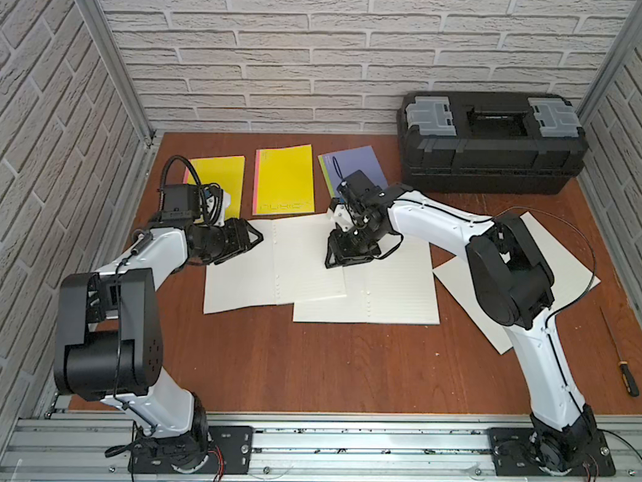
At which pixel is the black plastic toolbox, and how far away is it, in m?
(451, 142), 0.987 m
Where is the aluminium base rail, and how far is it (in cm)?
(288, 450), 77.2 cm
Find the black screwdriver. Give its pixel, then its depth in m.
(627, 376), 0.831 m
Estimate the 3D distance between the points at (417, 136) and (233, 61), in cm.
48.8
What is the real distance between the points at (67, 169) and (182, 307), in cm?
36.5
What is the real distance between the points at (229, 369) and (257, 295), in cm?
16.3
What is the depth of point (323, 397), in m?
0.814
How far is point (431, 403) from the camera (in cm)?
80.9
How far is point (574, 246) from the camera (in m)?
1.022
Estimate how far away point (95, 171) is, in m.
1.018
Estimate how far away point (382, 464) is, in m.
0.750
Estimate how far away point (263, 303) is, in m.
0.925
